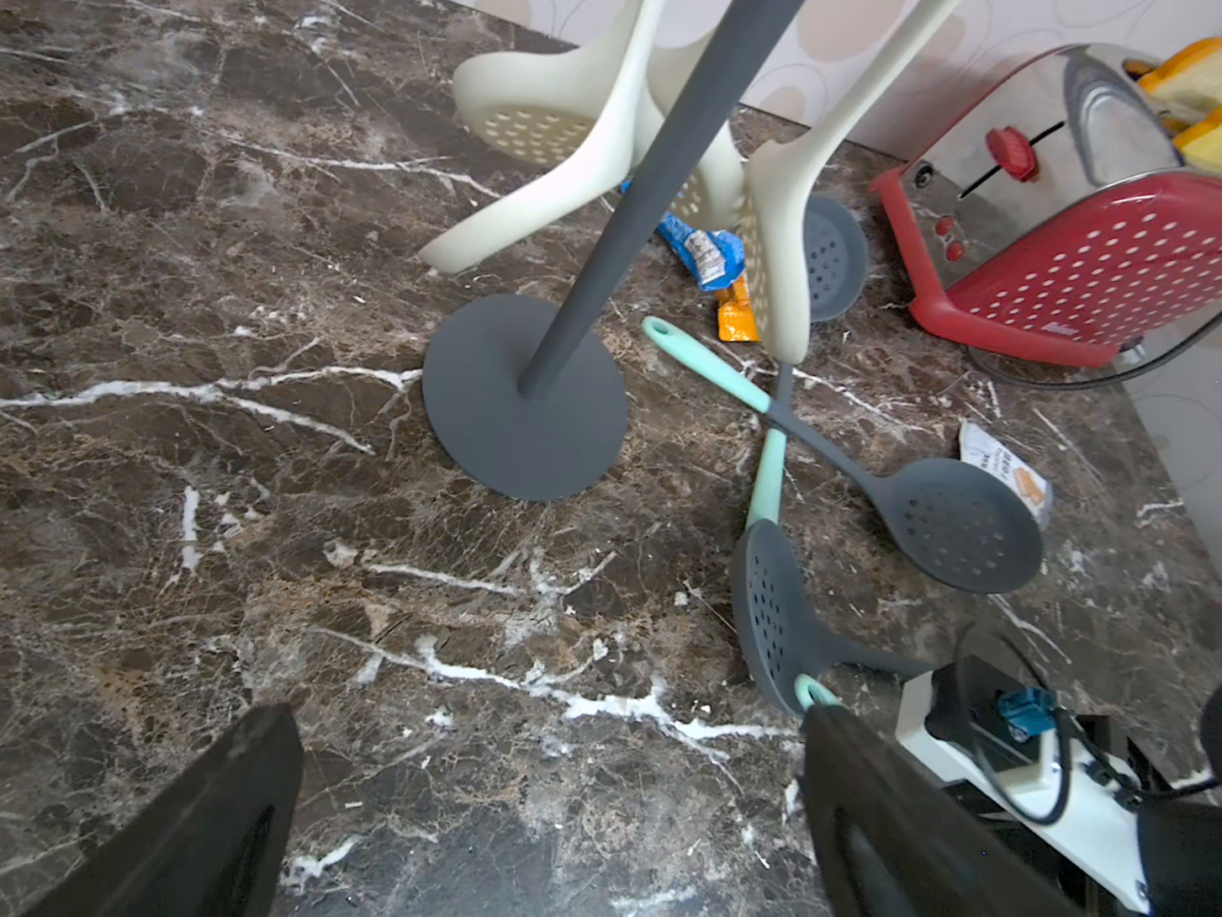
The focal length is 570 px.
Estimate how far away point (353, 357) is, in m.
0.342
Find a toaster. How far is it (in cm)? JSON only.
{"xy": [1071, 238], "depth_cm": 43.4}
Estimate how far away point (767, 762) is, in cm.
32.5
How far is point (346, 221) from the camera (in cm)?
37.9
